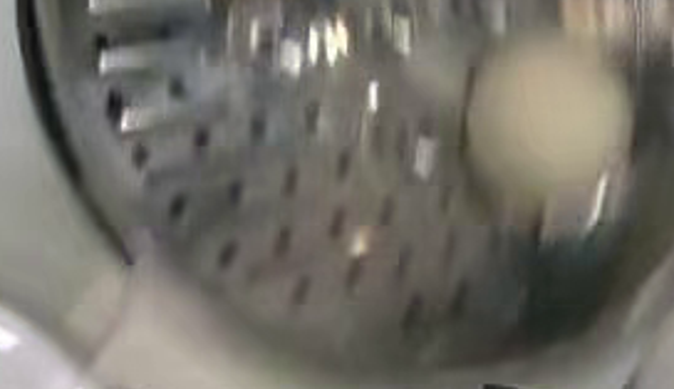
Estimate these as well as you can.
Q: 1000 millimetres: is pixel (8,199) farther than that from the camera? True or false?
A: False.
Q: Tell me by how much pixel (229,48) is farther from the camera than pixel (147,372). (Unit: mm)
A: 62
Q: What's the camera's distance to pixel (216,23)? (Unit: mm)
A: 324
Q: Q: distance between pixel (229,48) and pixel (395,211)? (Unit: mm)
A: 99
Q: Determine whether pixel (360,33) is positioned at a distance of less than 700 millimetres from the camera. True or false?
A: True.
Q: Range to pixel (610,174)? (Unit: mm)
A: 351
